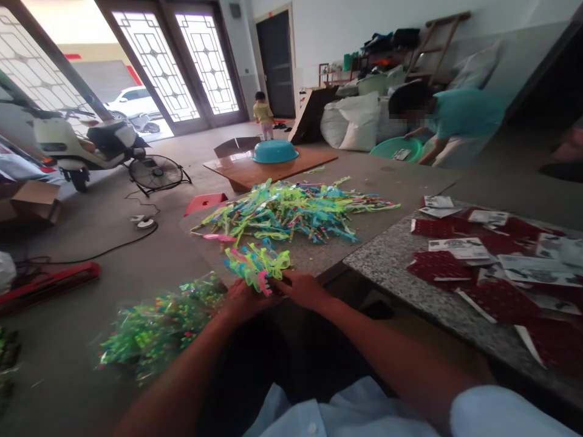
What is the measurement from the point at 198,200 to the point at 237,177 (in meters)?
0.38

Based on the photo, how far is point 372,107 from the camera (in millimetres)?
2229

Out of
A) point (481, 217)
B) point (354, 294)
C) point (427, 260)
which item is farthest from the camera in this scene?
point (354, 294)

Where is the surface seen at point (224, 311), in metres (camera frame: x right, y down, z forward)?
(-0.148, 0.272, 0.414)

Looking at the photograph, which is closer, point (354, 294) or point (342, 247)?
point (342, 247)

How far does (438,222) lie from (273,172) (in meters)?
0.86

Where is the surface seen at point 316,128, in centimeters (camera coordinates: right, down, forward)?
(36.2, -175.9, 290.2)

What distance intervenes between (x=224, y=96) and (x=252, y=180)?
17.013ft

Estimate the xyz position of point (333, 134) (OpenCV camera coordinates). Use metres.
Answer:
(0.582, -1.547, 2.732)

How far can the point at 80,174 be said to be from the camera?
2159 millimetres

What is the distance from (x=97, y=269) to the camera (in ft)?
3.78

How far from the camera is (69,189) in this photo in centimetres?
222.4

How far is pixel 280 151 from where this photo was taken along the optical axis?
1.27m

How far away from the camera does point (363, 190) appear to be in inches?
35.91

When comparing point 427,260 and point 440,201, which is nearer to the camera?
point 427,260

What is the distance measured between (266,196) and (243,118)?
229.43 inches

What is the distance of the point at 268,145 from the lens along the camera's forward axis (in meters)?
1.28

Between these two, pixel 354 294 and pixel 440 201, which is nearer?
pixel 440 201

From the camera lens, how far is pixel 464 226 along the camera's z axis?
65.1 centimetres

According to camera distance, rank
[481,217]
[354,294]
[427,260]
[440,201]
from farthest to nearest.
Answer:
[354,294] > [440,201] > [481,217] > [427,260]

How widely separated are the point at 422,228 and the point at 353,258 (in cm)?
28.7

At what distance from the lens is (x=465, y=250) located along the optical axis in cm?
53.3

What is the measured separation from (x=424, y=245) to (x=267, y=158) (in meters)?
1.08
